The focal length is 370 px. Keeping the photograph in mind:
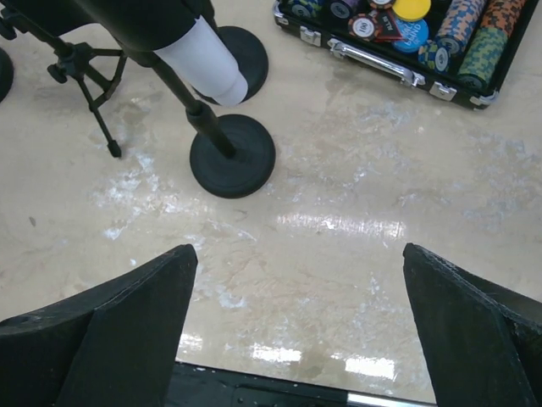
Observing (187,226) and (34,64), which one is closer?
(187,226)

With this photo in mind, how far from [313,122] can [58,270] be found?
1.245ft

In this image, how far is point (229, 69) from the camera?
8.78 inches

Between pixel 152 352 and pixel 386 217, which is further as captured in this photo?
pixel 386 217

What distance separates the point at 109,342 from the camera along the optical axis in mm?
86

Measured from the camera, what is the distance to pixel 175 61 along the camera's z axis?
197mm

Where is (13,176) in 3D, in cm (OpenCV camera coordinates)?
(-34.5, -3.6, 52.2)

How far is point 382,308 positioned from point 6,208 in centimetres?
50.7

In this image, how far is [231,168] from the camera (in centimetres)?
46.6

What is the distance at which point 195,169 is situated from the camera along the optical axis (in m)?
0.48

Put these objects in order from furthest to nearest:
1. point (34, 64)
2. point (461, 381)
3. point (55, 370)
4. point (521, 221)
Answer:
point (34, 64)
point (521, 221)
point (461, 381)
point (55, 370)

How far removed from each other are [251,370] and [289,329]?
0.07 m

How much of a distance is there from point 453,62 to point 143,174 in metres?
0.42

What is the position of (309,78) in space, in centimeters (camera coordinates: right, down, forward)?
(5.2, -16.6, 48.9)

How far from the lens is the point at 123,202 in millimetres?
495

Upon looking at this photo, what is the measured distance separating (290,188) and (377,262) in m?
0.14

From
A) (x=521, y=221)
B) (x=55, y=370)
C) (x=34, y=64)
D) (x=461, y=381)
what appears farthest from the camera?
(x=34, y=64)

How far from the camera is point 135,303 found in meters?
0.10

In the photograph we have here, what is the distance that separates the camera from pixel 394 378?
0.41 meters

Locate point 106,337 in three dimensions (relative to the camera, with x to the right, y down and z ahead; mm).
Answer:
(-37, 30, 84)

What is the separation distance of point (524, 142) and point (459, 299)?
448mm

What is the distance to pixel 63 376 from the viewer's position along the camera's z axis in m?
0.07

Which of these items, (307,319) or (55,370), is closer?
(55,370)
